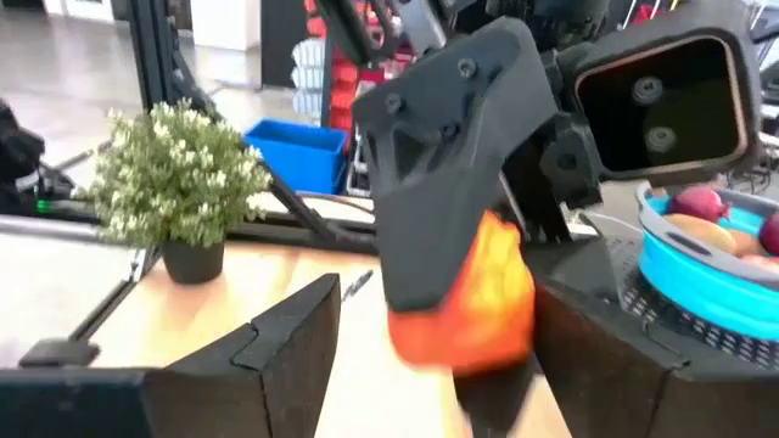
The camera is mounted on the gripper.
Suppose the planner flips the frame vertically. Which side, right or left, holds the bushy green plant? left
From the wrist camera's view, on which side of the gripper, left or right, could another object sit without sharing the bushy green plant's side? right
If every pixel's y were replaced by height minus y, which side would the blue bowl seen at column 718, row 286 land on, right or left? right
